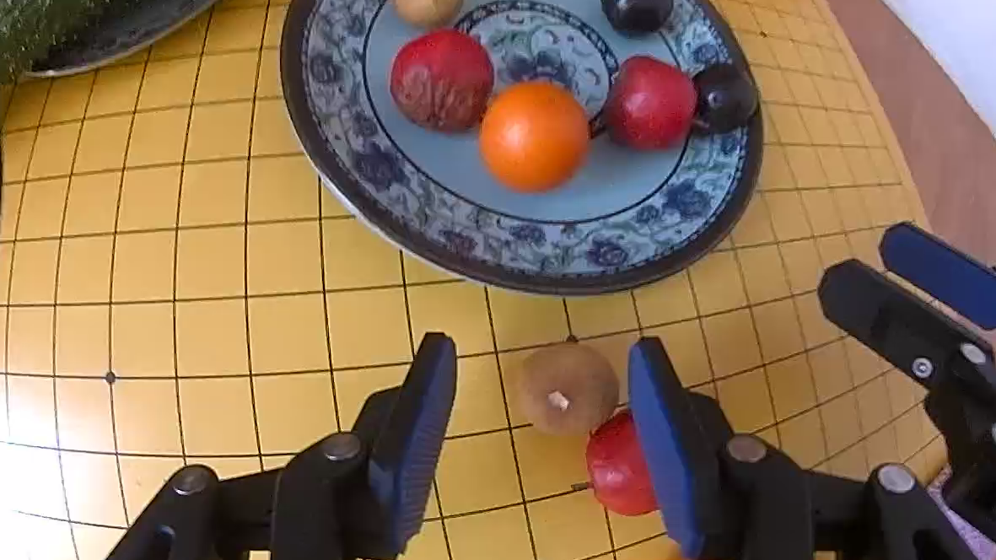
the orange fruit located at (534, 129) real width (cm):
3
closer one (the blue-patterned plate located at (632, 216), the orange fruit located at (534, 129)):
orange fruit
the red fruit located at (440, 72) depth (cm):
14
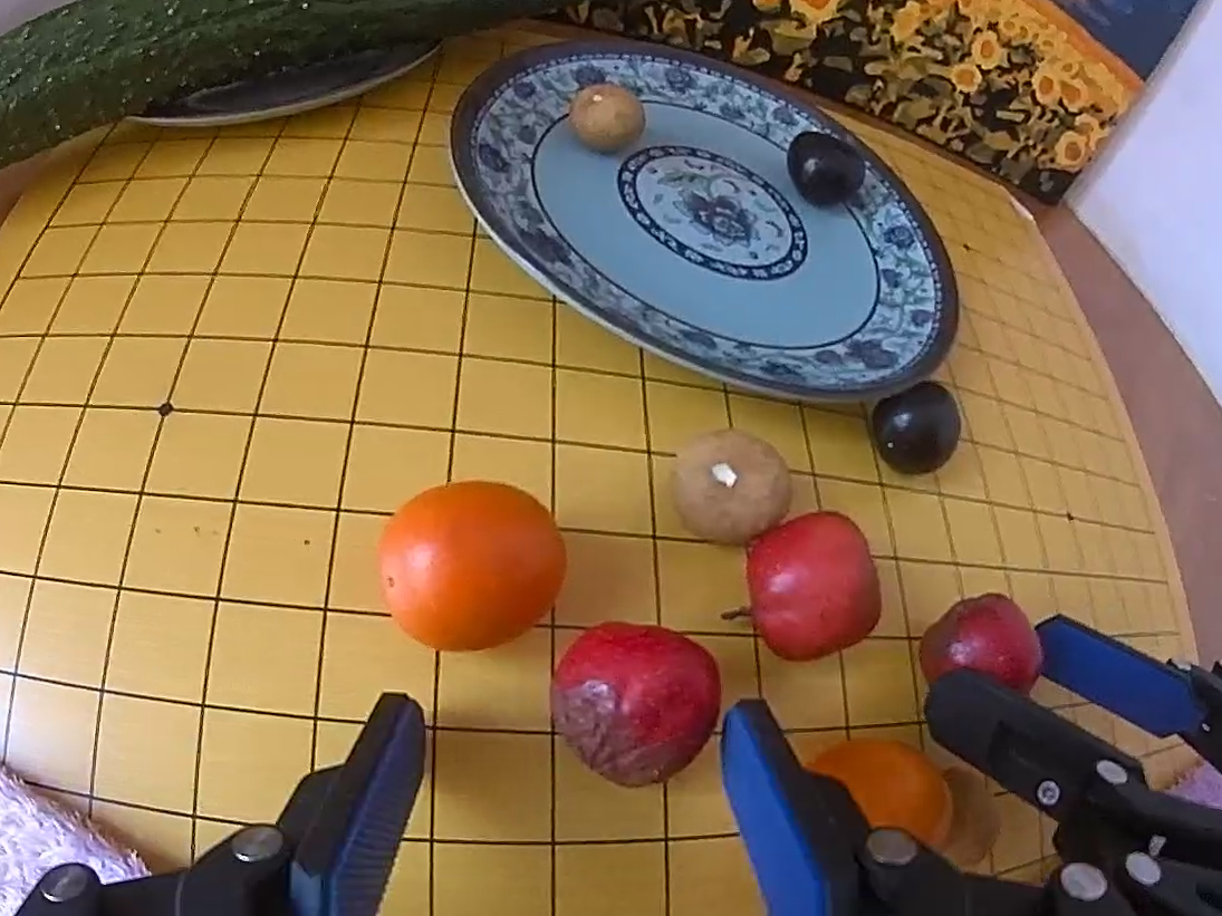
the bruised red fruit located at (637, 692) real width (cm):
3
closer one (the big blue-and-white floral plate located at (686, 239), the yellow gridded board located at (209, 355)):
yellow gridded board
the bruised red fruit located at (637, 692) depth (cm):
11
